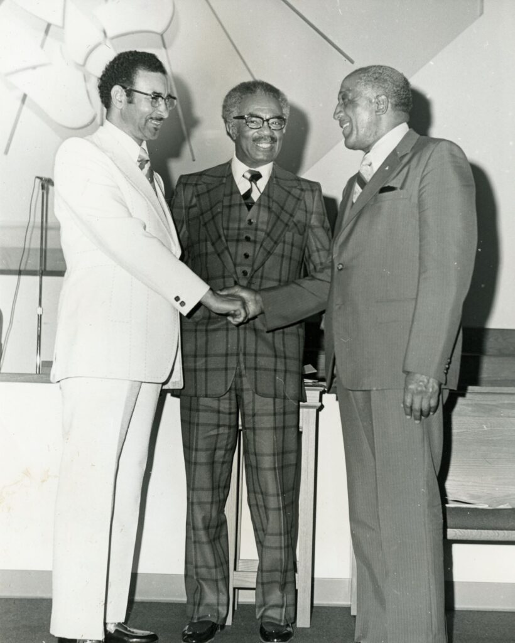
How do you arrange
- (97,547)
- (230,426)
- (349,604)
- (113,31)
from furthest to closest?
(113,31)
(349,604)
(230,426)
(97,547)

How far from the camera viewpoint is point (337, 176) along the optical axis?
3.69m

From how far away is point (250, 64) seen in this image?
12.0ft

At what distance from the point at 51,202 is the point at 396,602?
2.58 metres

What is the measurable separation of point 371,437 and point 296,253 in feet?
2.41

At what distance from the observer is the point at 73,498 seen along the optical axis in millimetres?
2051

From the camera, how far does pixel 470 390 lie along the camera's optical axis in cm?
254

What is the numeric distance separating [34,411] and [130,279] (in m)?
0.95

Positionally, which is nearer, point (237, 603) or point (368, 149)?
point (368, 149)

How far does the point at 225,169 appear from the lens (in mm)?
2584

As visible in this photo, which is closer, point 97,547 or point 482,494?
point 97,547

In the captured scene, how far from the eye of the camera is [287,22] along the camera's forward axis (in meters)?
3.64

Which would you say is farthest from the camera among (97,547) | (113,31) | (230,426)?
(113,31)

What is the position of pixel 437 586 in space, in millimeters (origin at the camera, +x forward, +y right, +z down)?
(1909, 461, 678)

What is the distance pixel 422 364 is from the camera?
6.12 ft

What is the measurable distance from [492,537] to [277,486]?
748 millimetres

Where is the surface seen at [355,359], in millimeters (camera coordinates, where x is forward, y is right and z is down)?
(2057, 270, 105)

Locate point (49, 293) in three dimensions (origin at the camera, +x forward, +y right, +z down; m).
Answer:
(3.58, -1.00, -0.13)

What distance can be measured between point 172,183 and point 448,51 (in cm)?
149

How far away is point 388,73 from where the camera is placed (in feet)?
6.93

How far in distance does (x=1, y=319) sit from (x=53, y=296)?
0.27 m

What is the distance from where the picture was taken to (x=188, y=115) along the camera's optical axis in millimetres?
3697

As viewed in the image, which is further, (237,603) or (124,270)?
(237,603)
